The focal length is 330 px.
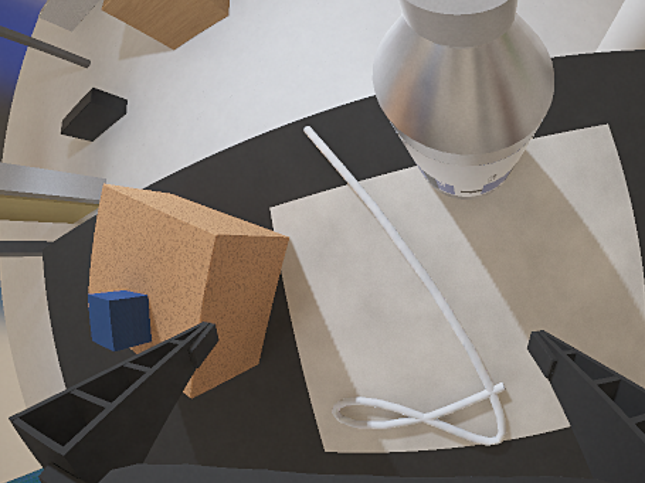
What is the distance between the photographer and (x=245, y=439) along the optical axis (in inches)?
10.67

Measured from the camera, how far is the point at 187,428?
12.00 inches

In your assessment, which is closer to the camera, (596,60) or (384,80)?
(384,80)

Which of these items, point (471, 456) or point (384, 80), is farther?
point (471, 456)

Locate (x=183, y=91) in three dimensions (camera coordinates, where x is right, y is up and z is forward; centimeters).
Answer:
(-56.5, 58.8, 115.3)

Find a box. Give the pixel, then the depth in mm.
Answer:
(189, 274), 184 mm

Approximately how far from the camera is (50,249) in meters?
0.457

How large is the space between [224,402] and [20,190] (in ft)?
4.465

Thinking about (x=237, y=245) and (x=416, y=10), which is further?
(x=237, y=245)

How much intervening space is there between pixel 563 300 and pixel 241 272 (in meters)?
0.208

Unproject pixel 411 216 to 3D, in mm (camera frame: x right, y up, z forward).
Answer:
(58, 17, 212)

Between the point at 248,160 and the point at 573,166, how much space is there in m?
0.244

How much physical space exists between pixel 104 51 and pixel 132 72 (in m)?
0.565

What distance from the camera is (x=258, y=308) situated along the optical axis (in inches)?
9.33

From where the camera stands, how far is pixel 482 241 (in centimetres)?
19.3

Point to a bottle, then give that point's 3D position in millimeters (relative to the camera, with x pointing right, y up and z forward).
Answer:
(462, 84), at (36, 42, 76)

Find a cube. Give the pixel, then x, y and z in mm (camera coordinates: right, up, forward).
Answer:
(119, 319), at (-128, -48, 179)

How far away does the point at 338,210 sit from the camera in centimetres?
23.3

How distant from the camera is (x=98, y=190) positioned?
132.3cm

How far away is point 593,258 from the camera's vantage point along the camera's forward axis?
0.161 m
